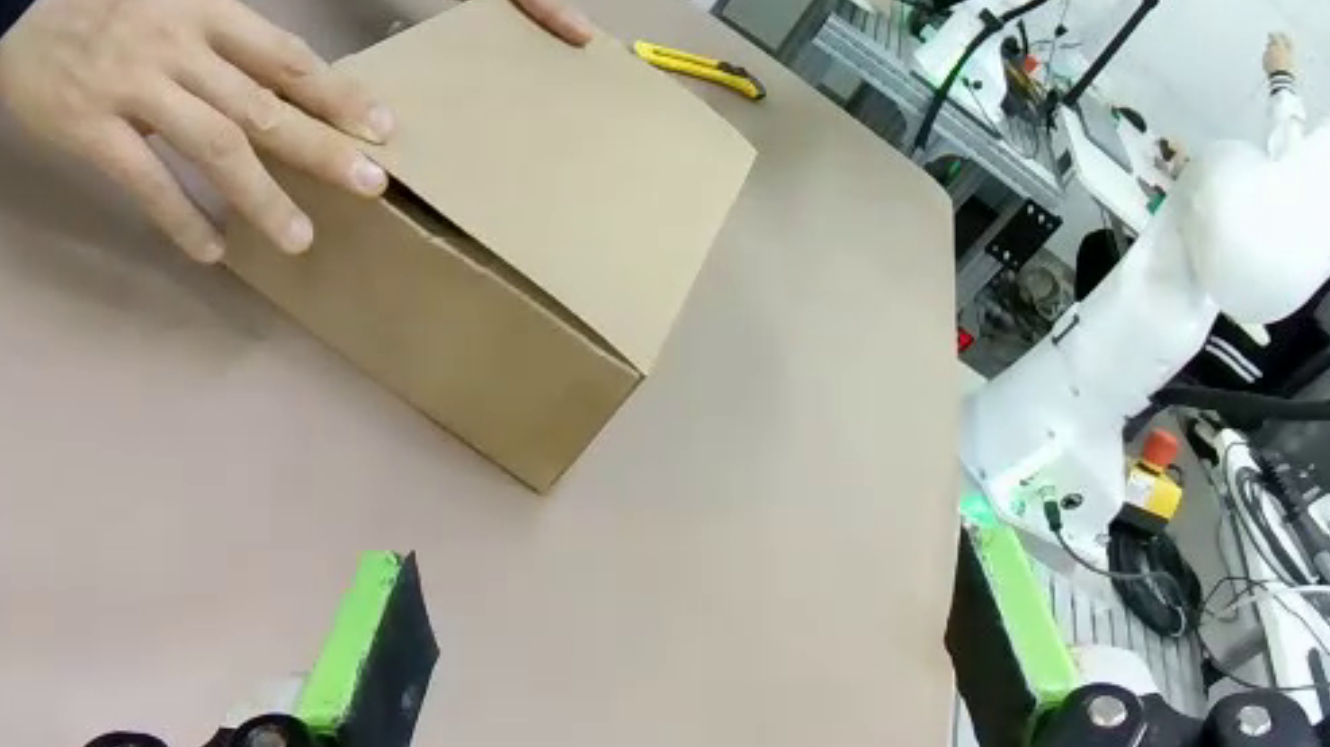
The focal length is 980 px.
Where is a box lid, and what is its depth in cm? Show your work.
Position in the image: (589, 168)
Endpoints: (408, 30), (701, 260)
Apparent span = √((701 − 408)² + (260 − 30)²) = 372 px
Physical span ≈ 17.9 cm
Depth = focal length × physical span ÷ apparent span = 980 × 17.9 ÷ 372 = 47.2 cm
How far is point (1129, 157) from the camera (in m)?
2.09
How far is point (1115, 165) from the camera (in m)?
1.99
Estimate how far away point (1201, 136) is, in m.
3.04
